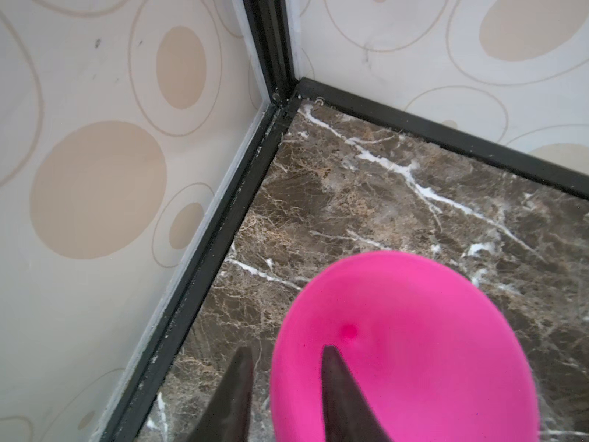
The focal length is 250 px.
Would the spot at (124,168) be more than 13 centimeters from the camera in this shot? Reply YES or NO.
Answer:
YES
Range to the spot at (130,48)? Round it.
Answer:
16 centimeters
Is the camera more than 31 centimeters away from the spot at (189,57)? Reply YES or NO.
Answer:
NO
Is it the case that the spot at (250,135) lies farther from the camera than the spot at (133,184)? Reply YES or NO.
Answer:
YES
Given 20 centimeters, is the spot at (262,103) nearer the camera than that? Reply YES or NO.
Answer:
NO
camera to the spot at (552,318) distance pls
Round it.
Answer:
23 centimeters
